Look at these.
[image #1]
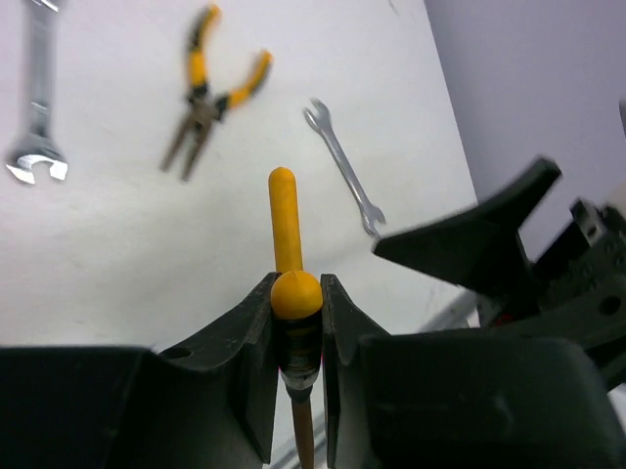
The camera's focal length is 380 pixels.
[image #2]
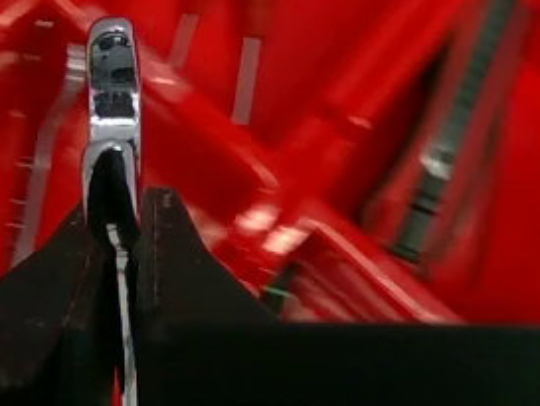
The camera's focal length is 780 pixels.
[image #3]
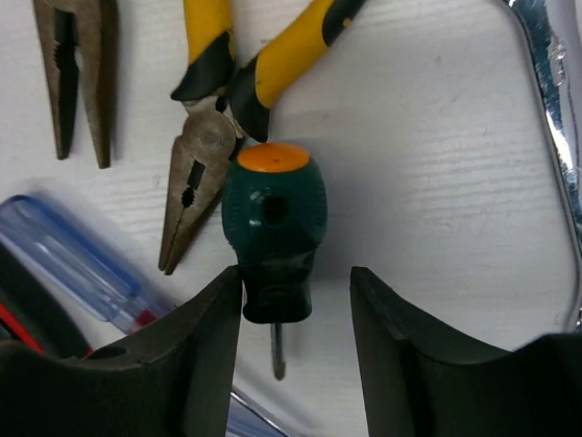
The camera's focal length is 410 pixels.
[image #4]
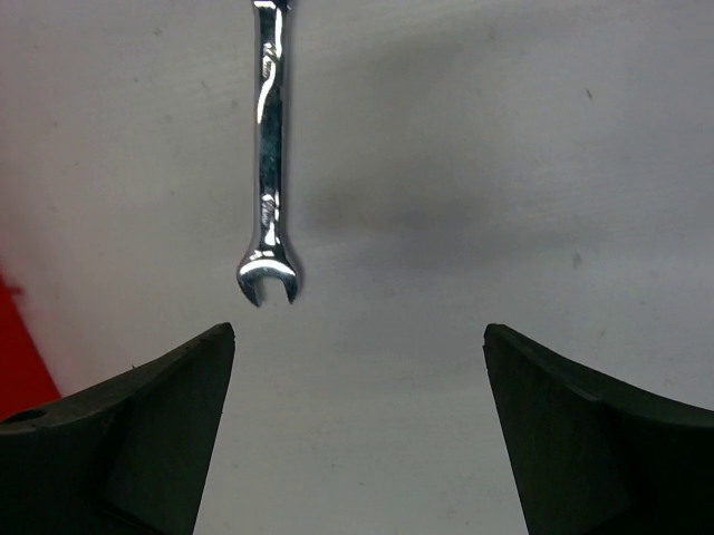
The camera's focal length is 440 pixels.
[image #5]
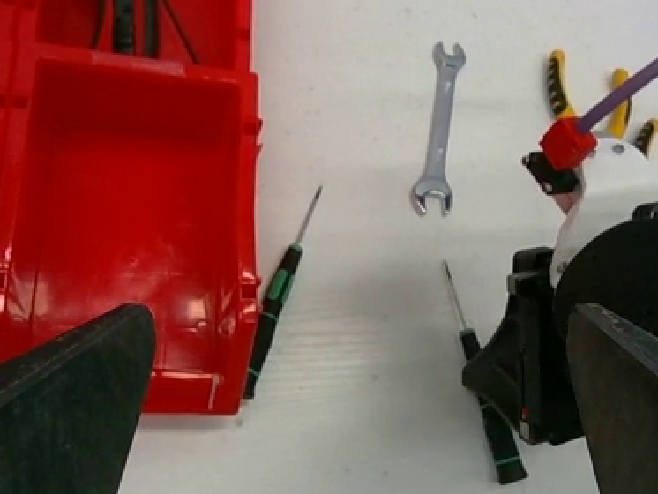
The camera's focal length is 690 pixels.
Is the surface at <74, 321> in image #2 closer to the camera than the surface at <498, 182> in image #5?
Yes.
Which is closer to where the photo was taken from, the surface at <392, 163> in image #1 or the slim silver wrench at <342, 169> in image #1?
slim silver wrench at <342, 169> in image #1
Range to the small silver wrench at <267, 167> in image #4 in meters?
0.182
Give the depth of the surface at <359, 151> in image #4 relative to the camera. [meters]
0.177
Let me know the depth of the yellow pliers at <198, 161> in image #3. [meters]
0.138
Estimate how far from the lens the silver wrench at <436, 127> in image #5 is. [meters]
0.498
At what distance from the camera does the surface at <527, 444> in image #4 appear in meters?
0.112
